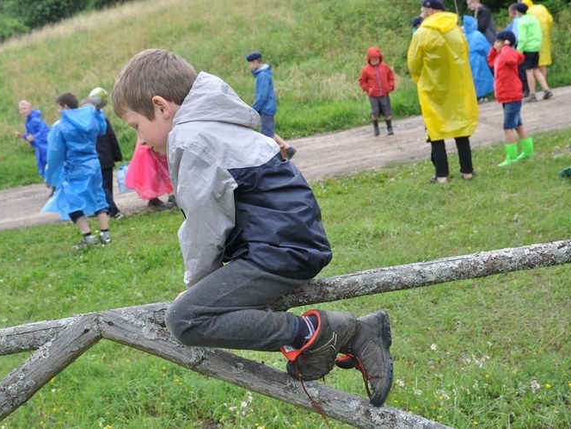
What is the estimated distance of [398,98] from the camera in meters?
15.1

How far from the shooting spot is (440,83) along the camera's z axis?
848 centimetres

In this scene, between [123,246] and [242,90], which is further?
[242,90]

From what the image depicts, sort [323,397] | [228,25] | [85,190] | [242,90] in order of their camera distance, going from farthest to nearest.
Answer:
[228,25]
[242,90]
[85,190]
[323,397]

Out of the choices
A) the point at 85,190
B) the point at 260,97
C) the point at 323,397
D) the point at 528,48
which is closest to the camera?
the point at 323,397

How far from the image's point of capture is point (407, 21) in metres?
19.4

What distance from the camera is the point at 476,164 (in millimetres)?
9506

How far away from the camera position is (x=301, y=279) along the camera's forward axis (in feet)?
9.02

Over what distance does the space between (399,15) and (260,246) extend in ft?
60.3

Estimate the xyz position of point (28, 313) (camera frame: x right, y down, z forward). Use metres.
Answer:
(-2.40, 0.92, 6.67)

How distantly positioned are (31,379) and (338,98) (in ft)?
44.7

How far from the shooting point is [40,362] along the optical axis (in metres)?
2.86

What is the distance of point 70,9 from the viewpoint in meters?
43.4

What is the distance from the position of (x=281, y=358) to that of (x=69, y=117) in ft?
15.6

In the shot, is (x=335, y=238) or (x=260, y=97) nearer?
(x=335, y=238)

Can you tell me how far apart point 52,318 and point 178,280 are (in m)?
1.22

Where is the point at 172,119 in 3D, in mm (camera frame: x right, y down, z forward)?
(-442, -372, 2783)

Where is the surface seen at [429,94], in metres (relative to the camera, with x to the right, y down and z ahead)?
(1.75, -1.46, 8.57)

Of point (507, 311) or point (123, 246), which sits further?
point (123, 246)

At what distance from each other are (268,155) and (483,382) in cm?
242

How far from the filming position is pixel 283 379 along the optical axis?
2.82 m

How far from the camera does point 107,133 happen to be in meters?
10.6

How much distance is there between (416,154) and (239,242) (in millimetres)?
8826
